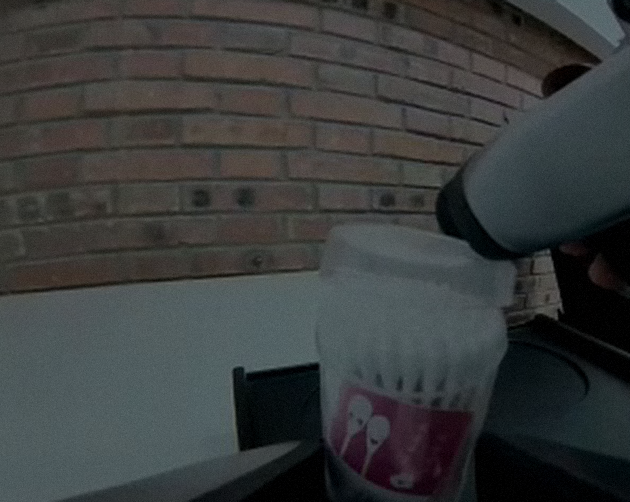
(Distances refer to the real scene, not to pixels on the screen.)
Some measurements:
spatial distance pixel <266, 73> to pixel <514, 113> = 614 mm
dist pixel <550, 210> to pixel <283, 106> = 607 mm
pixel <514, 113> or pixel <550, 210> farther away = pixel <514, 113>
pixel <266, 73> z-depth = 566 mm
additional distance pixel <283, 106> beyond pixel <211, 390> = 308 mm
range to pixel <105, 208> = 545 mm
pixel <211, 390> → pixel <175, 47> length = 558 mm
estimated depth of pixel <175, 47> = 521 mm
